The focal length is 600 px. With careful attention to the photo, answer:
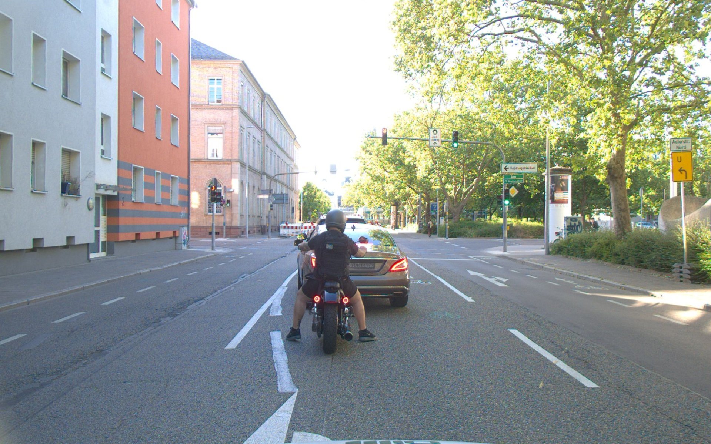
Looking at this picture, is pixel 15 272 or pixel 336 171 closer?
pixel 15 272

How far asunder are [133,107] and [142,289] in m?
11.9

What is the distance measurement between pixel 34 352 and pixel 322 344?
3566 millimetres

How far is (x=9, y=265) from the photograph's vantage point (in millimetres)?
15024

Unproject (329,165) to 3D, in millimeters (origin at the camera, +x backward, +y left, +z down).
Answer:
(-51851, 2754, -4361)

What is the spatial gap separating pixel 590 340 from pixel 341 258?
352cm

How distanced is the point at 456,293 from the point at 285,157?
6863 centimetres

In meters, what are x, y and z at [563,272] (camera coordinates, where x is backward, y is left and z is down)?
(-19.38, -6.53, 1.67)

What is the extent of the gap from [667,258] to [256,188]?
1754 inches

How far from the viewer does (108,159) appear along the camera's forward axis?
68.5ft

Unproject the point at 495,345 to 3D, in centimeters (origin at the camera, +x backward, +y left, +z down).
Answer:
(-737, -165, 150)

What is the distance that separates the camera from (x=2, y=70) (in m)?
14.9

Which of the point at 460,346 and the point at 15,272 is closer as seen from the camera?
the point at 460,346

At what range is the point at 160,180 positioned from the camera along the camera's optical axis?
26722 millimetres

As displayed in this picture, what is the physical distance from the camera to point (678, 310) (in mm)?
11001

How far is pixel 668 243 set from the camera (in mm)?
16780

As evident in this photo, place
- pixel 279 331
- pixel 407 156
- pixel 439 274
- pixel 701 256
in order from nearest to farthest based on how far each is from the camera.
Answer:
pixel 279 331 → pixel 701 256 → pixel 439 274 → pixel 407 156

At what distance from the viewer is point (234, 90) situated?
4816cm

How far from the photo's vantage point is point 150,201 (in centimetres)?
2509

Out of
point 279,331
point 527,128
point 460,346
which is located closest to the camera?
point 460,346

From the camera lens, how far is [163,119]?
2700 centimetres

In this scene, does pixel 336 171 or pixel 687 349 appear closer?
pixel 687 349

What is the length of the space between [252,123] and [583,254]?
37.9m
